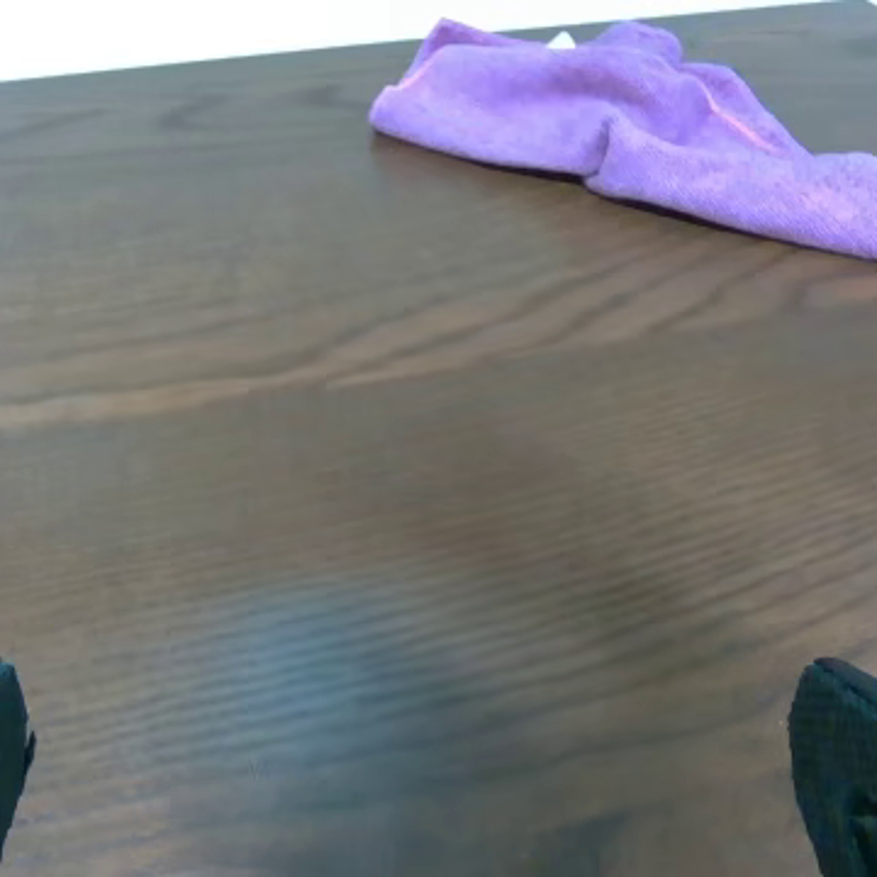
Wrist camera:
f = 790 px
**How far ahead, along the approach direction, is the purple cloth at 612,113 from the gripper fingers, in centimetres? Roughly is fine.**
38 centimetres more.

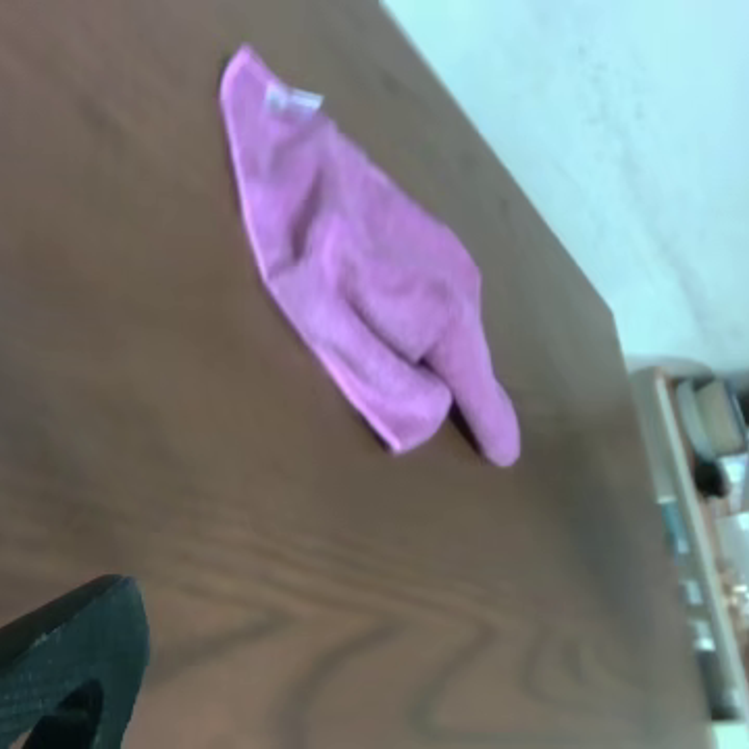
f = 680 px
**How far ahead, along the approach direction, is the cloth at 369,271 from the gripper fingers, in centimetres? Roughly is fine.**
27 centimetres more.

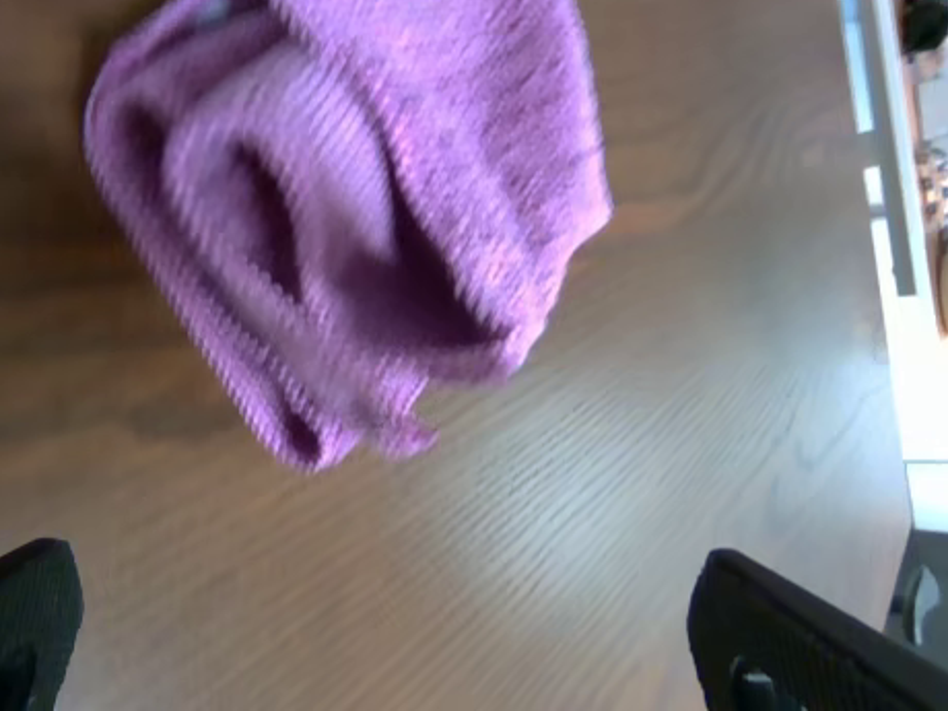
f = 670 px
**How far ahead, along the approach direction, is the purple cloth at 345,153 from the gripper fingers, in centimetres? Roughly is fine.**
5 centimetres more.

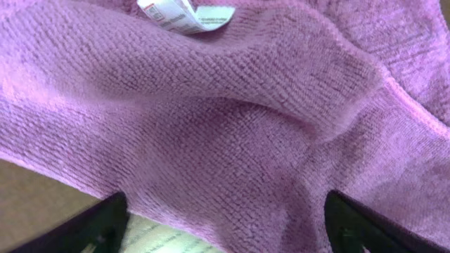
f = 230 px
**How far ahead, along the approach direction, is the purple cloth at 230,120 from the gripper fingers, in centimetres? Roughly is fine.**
2 centimetres more.

